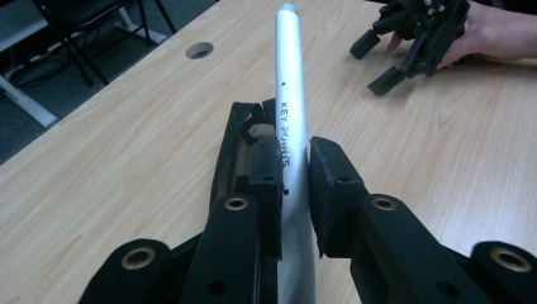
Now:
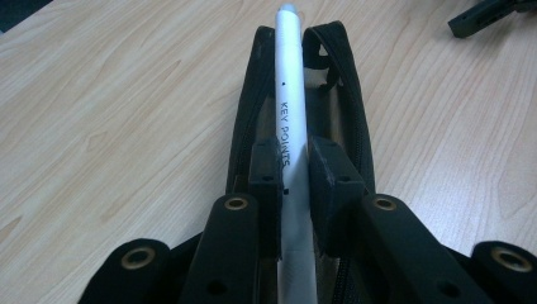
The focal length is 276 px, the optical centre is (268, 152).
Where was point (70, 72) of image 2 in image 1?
[112, 137]
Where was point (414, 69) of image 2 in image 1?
[347, 118]
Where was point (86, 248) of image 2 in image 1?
hidden
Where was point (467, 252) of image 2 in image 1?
hidden
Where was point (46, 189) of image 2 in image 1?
[97, 215]
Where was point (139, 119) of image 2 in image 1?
[159, 166]
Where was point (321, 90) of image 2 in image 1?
hidden
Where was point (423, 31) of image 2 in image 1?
[354, 92]
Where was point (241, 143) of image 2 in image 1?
[219, 172]
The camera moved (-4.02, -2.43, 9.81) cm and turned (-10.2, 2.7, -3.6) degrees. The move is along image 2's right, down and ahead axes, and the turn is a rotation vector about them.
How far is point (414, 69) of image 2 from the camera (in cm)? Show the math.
In image 1: (347, 118)
Lens distortion: small
Corrected for the turn = (347, 118) rotated by (10.2, -2.7, 3.6) degrees = (339, 72)
Disparity in x = 339 − 414 = -75 px
Pixels from centre = 339 − 268 = 71 px
Depth = (focal length × move right − pixels from centre × move ahead) ÷ disparity = (276 × (-4.02) − 71 × 9.81) ÷ (-75) = (-1109.52 − 696.51) ÷ (-75) = -1806.03 ÷ (-75) = 24.1 cm
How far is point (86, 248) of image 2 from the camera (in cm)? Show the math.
In image 1: hidden, so can't triangulate
Estimated depth ≈ 18.7 cm
